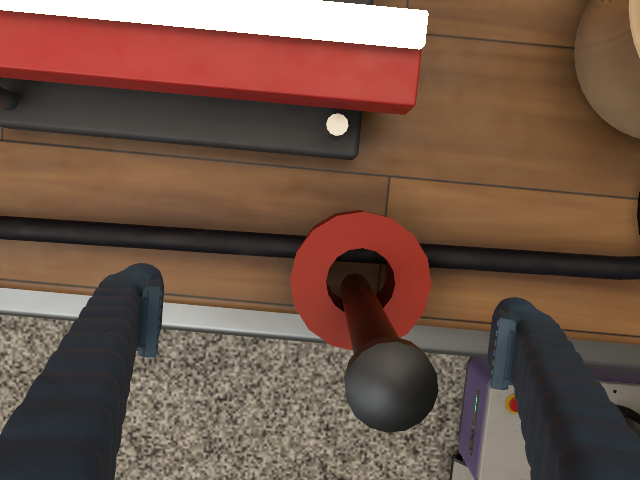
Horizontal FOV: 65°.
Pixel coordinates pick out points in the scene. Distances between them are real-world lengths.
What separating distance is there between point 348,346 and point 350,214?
0.104 metres

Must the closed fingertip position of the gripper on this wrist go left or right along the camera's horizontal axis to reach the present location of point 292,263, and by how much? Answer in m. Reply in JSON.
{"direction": "left", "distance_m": 0.028}

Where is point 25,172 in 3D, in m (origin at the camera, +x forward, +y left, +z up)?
(0.431, 0.254, 0.058)

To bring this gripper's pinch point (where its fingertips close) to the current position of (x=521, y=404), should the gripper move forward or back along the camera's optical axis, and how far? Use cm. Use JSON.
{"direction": "back", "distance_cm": 9.1}

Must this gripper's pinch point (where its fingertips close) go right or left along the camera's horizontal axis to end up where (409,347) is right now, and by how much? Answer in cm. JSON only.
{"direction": "right", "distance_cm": 3.4}

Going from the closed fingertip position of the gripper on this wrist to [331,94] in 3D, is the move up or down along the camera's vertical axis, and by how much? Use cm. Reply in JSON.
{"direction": "up", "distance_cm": 14.3}

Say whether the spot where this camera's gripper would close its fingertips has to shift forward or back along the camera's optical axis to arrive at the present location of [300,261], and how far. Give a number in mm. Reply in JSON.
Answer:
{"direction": "forward", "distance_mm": 88}

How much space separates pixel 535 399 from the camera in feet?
0.558

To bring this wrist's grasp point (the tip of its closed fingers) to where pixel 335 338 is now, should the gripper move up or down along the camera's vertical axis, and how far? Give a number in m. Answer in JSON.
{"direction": "down", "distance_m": 0.030}

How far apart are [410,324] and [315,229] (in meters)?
0.105

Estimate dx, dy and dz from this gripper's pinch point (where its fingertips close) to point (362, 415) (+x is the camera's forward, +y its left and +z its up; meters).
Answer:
(-0.087, -0.014, -0.027)

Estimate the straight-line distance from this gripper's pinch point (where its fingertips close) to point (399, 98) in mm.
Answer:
151

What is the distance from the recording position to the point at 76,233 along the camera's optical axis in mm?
411

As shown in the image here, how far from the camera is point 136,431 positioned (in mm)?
1388

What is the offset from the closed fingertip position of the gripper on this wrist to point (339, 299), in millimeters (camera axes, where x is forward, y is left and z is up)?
(132, -13, -4)

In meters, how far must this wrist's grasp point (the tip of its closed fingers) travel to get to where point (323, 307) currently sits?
0.092

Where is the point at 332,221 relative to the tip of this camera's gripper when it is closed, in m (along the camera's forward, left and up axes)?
(0.085, -0.006, 0.061)

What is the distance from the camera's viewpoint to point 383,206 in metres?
0.433

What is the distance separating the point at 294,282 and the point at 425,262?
0.337 ft

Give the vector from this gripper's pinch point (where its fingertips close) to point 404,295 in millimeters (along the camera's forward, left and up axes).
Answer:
(90, -62, 4)
